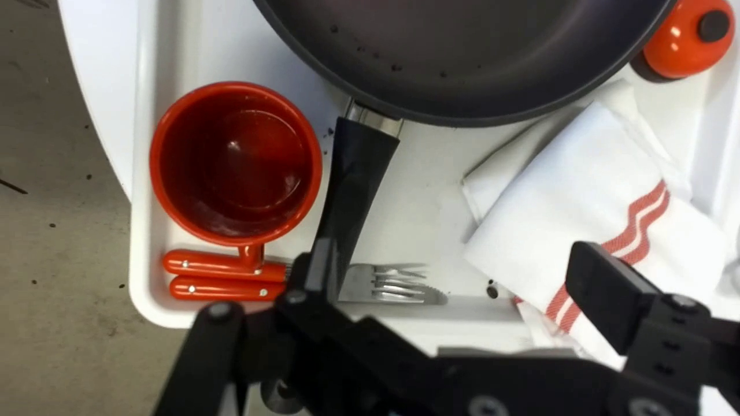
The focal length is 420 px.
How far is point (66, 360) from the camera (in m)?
1.05
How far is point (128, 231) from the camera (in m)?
1.03
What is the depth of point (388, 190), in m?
0.33
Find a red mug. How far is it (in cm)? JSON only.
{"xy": [235, 152], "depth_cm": 31.0}
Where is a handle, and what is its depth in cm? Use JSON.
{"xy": [191, 288], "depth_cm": 30.6}
